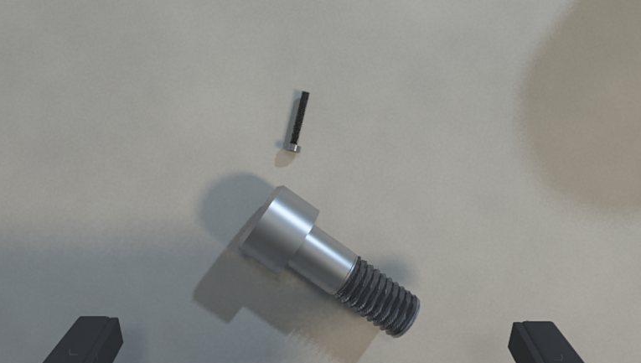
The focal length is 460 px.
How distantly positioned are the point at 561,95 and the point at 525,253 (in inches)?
2.32

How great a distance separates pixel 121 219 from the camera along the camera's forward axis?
0.511 feet

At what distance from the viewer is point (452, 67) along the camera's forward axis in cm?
16.4

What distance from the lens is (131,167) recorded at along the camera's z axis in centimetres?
15.6

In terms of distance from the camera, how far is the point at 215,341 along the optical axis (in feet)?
0.521

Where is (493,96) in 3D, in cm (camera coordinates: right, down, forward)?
(6.2, -3.0, 16.6)

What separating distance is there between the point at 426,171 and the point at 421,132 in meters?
0.014

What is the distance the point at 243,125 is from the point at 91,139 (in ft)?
0.169

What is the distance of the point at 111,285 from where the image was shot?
0.156 metres

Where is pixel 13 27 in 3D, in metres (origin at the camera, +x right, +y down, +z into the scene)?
(-0.103, -0.052, 0.152)

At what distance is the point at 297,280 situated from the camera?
0.528 feet

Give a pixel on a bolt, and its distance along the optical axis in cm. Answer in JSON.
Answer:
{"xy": [325, 261], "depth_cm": 14.1}

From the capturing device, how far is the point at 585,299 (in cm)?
17.0

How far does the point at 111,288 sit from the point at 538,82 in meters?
0.167

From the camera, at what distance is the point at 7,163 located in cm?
15.2
